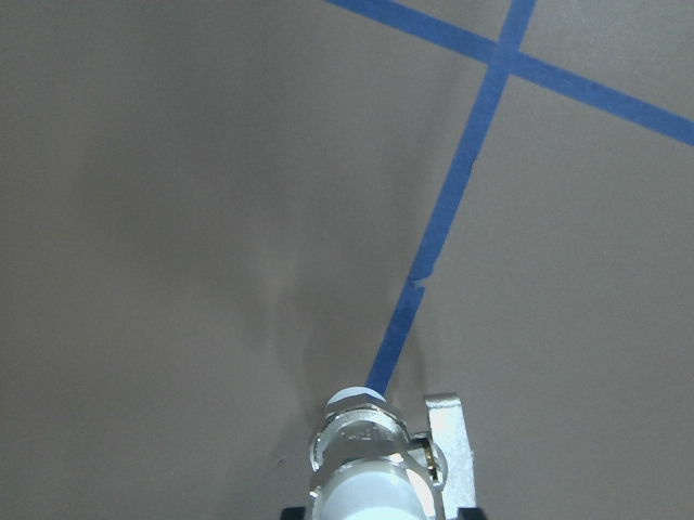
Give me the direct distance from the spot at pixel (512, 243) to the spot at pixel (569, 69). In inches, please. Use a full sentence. The spot at pixel (512, 243) and the spot at pixel (569, 69) sit about 3 in from each other.
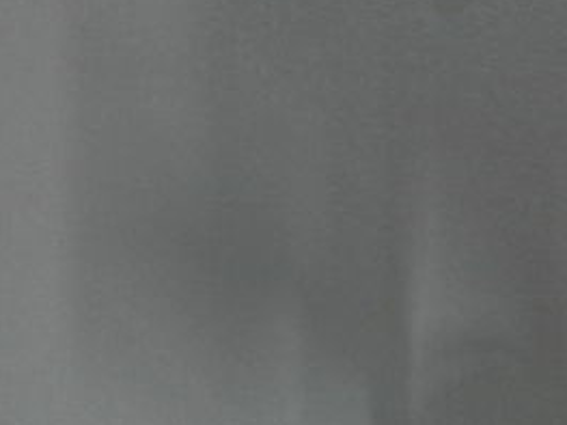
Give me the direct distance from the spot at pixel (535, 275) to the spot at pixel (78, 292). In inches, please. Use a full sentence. The spot at pixel (535, 275) and the spot at pixel (78, 292) sit about 3 in from each other.
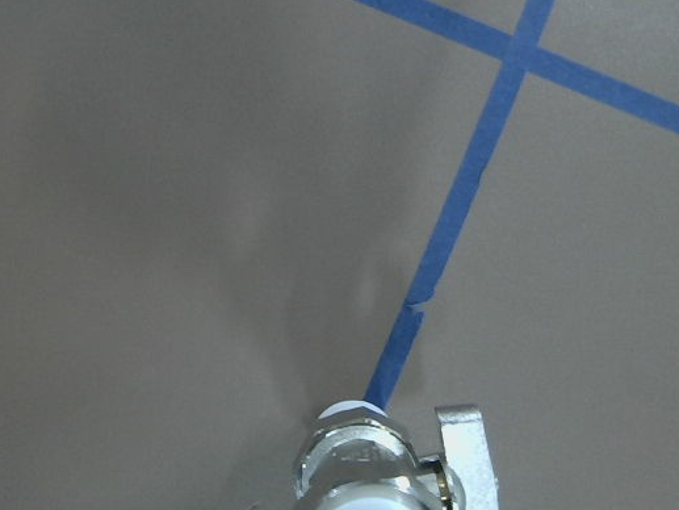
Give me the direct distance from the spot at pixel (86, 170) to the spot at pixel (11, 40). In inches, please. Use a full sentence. The spot at pixel (86, 170) and the spot at pixel (11, 40) sit about 2 in from each other.
